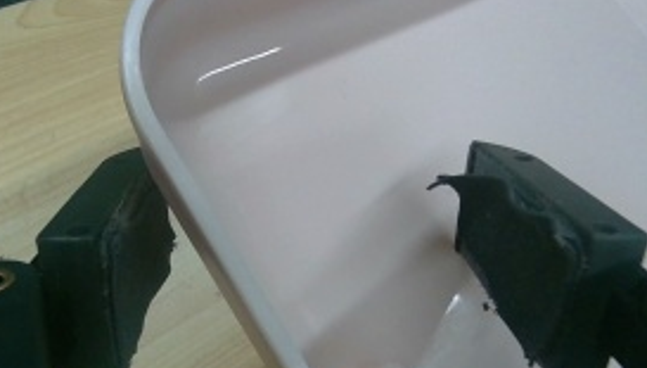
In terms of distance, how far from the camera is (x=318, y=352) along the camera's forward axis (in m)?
0.112

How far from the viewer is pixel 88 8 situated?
0.874 feet

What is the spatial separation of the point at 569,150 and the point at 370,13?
0.252ft

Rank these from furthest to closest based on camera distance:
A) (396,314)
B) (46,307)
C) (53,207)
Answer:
1. (53,207)
2. (396,314)
3. (46,307)

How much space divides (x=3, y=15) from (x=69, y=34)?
34mm

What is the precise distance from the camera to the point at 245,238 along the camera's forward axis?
0.119 m

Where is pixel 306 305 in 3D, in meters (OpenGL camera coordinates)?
(-0.004, -0.028, -0.117)

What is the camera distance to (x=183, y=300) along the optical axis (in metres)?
0.201

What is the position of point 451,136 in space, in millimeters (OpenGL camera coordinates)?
(37, 14, -155)

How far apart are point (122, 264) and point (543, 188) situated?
0.071 meters

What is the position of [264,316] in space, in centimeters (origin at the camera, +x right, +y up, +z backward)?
(-0.9, -2.0, -7.7)

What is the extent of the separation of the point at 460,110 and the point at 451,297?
0.195ft

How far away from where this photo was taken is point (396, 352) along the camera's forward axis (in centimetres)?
11.9

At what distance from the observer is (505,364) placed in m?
0.126

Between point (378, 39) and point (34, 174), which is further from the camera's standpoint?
point (34, 174)

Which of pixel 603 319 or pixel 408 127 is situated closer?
pixel 603 319

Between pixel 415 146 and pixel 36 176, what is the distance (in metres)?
0.161

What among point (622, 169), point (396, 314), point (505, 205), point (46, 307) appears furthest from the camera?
point (622, 169)

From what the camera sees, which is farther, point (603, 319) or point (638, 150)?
point (638, 150)

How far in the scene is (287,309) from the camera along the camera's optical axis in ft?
0.375

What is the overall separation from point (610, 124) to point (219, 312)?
0.155 metres

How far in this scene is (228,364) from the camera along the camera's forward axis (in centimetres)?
19.4

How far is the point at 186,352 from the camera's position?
0.628ft
